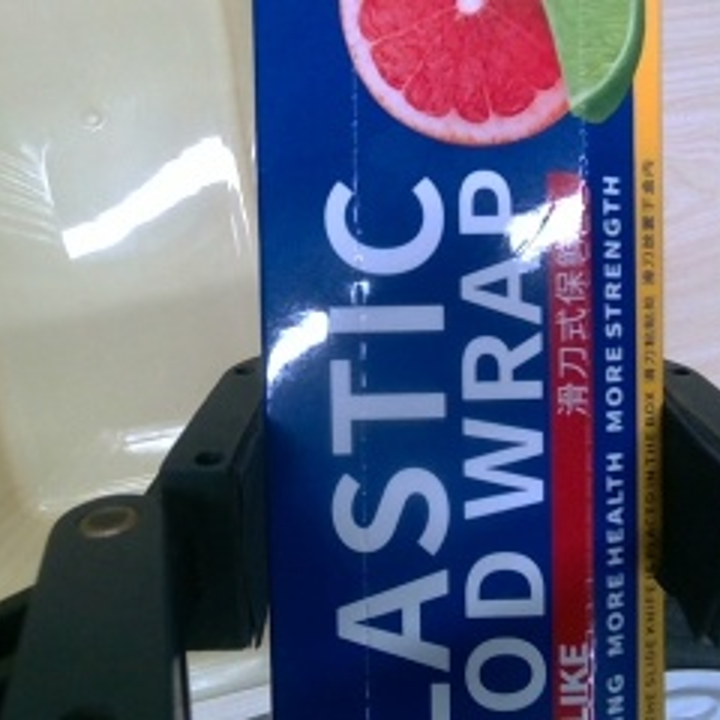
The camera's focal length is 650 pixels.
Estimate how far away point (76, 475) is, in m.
0.320
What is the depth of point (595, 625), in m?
0.084
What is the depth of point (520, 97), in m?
0.080
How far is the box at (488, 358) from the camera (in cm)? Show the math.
True size ≈ 5.0 cm
Edge pixels: (267, 360), (660, 357)
Size in pixels = √((660 − 267)² + (360 − 357)²) = 393 px
Depth = focal length × true size / size in pixels = 650 × 5.0 / 393 = 8.3 cm
